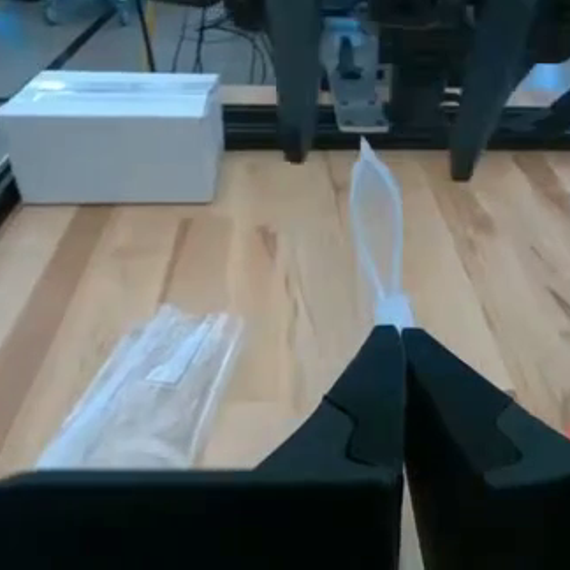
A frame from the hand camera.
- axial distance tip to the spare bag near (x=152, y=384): 0.18 meters
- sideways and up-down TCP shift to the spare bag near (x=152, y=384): 0.12 meters to the left / 0.12 meters down
